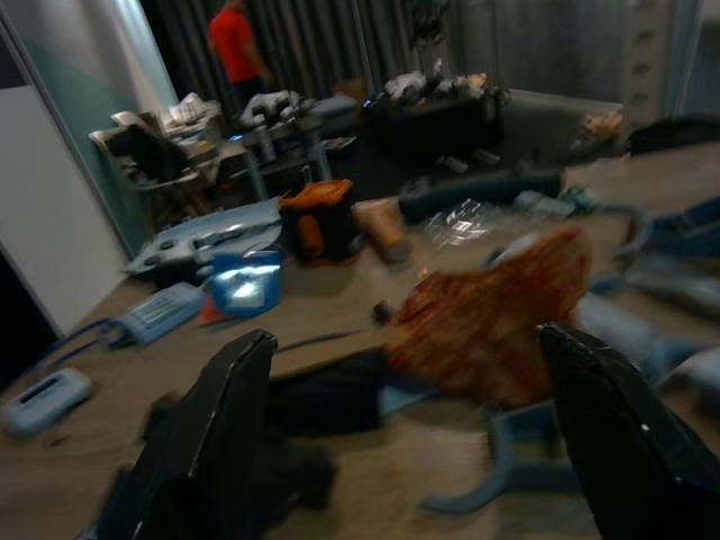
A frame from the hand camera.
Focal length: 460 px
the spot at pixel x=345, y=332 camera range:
413 mm
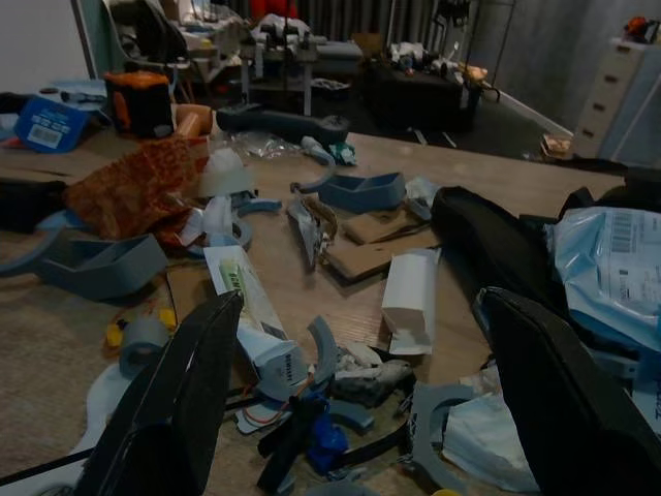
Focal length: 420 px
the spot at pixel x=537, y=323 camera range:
87 mm
